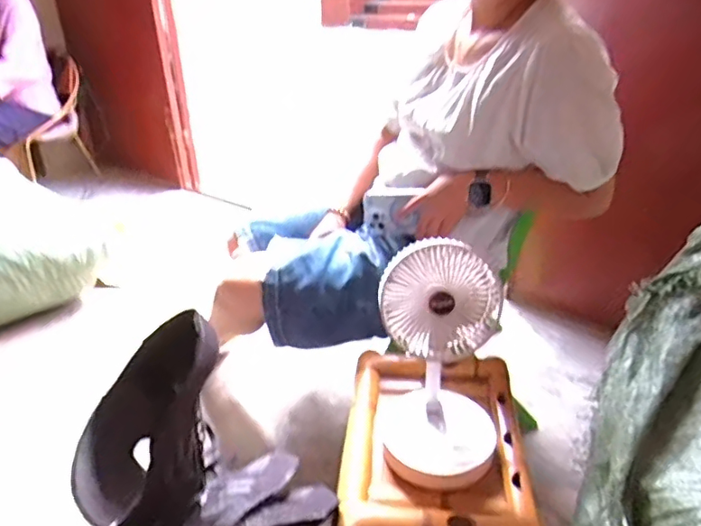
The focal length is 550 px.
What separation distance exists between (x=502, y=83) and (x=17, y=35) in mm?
1993

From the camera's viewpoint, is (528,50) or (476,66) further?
(476,66)

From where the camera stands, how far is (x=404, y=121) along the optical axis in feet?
3.640

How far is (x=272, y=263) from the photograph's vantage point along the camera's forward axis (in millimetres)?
1047

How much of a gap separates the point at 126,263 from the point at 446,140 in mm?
1248

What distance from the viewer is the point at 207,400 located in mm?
1312

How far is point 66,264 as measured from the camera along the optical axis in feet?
4.955

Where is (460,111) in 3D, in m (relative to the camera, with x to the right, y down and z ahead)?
(0.184, -0.254, 0.930)

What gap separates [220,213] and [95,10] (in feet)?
3.507

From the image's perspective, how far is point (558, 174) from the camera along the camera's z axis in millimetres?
940

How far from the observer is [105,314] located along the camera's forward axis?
168.8cm

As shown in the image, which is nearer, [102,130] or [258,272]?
[258,272]

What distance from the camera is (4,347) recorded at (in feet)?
4.928

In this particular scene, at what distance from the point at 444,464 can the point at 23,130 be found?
7.119ft

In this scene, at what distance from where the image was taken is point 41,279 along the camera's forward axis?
150.3 cm

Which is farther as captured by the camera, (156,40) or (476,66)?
(156,40)

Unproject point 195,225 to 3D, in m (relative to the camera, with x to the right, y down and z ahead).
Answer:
(-0.582, -0.142, 2.075)

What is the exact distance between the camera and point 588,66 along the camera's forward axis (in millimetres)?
844

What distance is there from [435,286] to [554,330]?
88.7cm

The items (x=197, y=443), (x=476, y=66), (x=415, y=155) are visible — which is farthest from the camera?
(x=415, y=155)

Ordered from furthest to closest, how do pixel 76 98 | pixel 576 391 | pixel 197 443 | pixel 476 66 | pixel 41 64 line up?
1. pixel 76 98
2. pixel 41 64
3. pixel 576 391
4. pixel 476 66
5. pixel 197 443

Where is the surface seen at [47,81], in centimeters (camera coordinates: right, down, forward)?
(-121.6, -72.7, 220.8)

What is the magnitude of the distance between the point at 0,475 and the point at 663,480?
1.181 m
